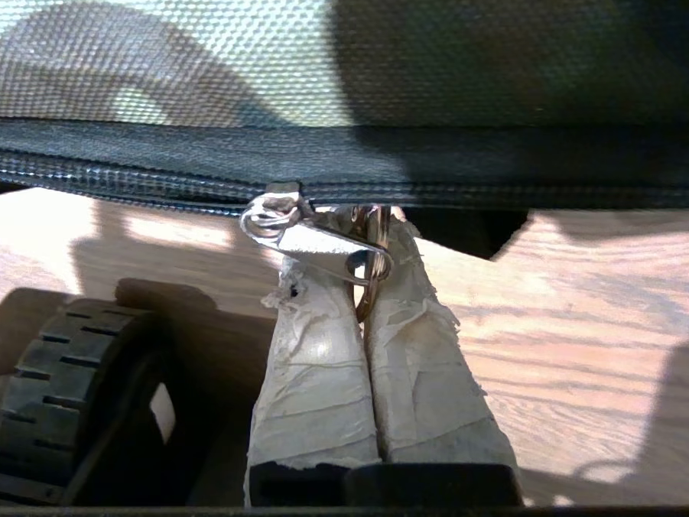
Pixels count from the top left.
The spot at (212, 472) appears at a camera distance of 35.9 centimetres.
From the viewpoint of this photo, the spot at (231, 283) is 35.2 centimetres away.
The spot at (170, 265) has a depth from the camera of 35.0 centimetres.
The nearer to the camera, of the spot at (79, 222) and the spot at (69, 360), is the spot at (69, 360).
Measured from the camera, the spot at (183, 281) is 35.8 centimetres away.
